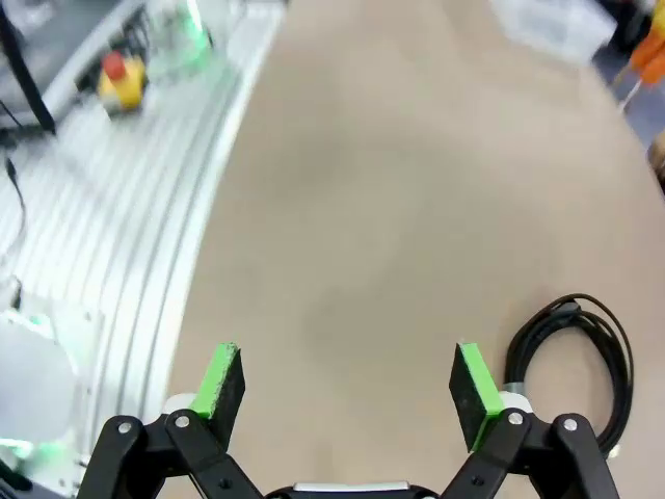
Between the spot at pixel (234, 312) and the ribbed metal base rail at (105, 230), the object deeper in the scene is the ribbed metal base rail at (105, 230).
In camera coordinates, the spot at pixel (95, 337) has a depth of 37.5 cm.
Comparing the spot at pixel (472, 175) with the spot at pixel (264, 293), the nearer to the camera is the spot at pixel (264, 293).
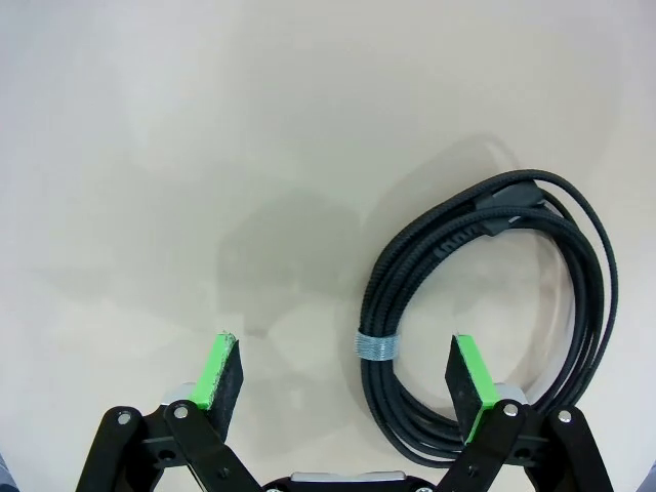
Between the spot at pixel (376, 399) and the spot at pixel (254, 52), the object deeper in the scene is the spot at pixel (376, 399).
In camera coordinates, the spot at pixel (382, 318) has a depth of 14.9 cm.
Comparing the spot at pixel (258, 394) with the spot at pixel (462, 469), the nearer to the camera is the spot at pixel (462, 469).
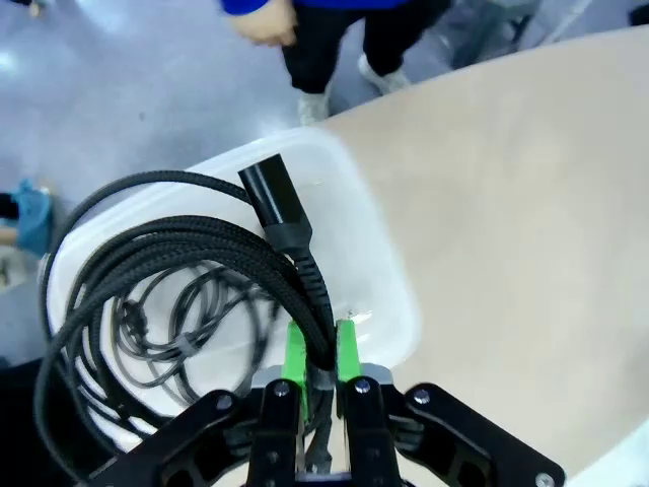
Between the spot at pixel (241, 48) and the spot at pixel (593, 376), the object deeper in the scene is the spot at pixel (241, 48).
In camera coordinates, the spot at pixel (156, 120) has a depth of 131.5 cm.
Comparing the spot at pixel (536, 212) with the spot at pixel (285, 393), the nearer to the camera is the spot at pixel (285, 393).
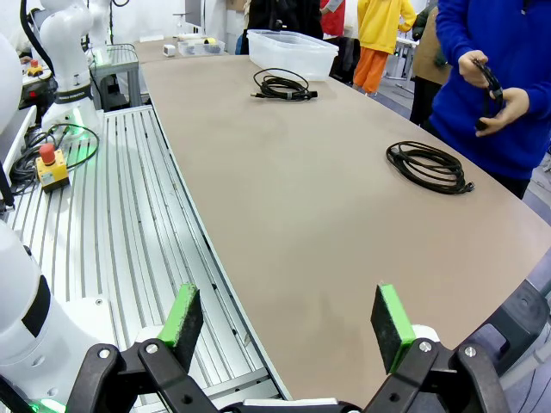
Between the spot at pixel (318, 239) and the slatted metal deck at (113, 198), the object deeper in the scene is the slatted metal deck at (113, 198).
In camera coordinates, the bin at (292, 47) has a depth of 78.5 cm.
Comparing the spot at pixel (35, 301) with the spot at pixel (400, 54), the nearer to the camera is the spot at pixel (35, 301).
